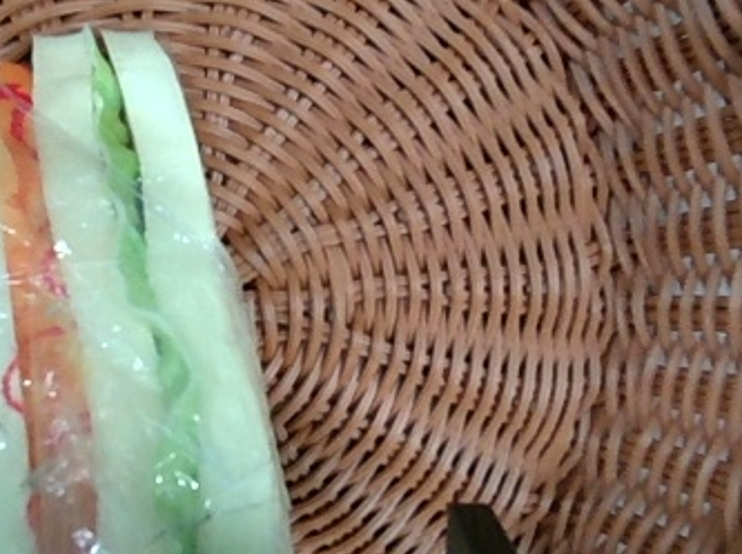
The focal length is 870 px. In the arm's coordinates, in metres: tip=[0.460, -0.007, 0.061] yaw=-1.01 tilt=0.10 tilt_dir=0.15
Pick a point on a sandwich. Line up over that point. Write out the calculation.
Sandwich: pixel (108, 434)
Going straight down, the gripper lands at: (202, 521)
Gap right in the picture ≈ -0.013 m
Gap up in the picture ≈ 0.027 m
Picture right, in the arm's axes = (cos(yaw), sin(yaw)) = (cos(-1.01), sin(-1.01)) = (0.532, -0.847)
Picture up, in the arm's axes = (-sin(yaw), cos(yaw)) = (0.847, 0.532)
Move = gap right × picture right + gap up × picture up = -0.013 × (0.532, -0.847) + 0.027 × (0.847, 0.532) = (0.016, 0.025) m
Target = tip + move = (0.460, -0.007) + (0.016, 0.025) = (0.476, 0.018) m
Distance to move = √(0.016² + 0.025²) = 0.030 m
Already lined up (within 0.02 m)? 0.030 ≥ 0.02, so no
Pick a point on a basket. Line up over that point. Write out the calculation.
Basket: pixel (551, 145)
Going straight down, the gripper lands at: (202, 521)
Gap right in the picture ≈ 0.082 m
Gap up in the picture ≈ 0.071 m
Picture right, in the arm's axes = (cos(yaw), sin(yaw)) = (cos(-1.01), sin(-1.01)) = (0.532, -0.847)
Picture up, in the arm's axes = (-sin(yaw), cos(yaw)) = (0.847, 0.532)
Move = gap right × picture right + gap up × picture up = 0.082 × (0.532, -0.847) + 0.071 × (0.847, 0.532) = (0.104, -0.032) m
Target = tip + move = (0.460, -0.007) + (0.104, -0.032) = (0.564, -0.039) m
Distance to move = √(0.104² + (-0.032)²) = 0.109 m
Already lined up (within 0.02 m)? 0.109 ≥ 0.02, so no
